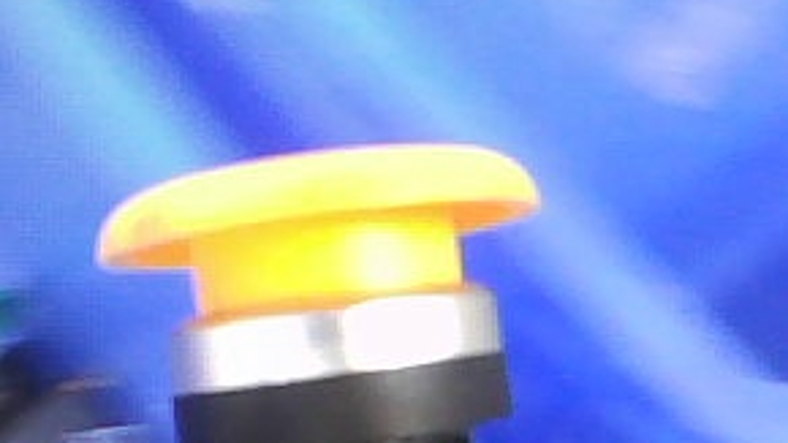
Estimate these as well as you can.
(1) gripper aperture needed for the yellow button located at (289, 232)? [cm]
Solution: About 1.1 centimetres.
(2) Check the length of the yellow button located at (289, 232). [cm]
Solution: It comes to about 3.5 centimetres.
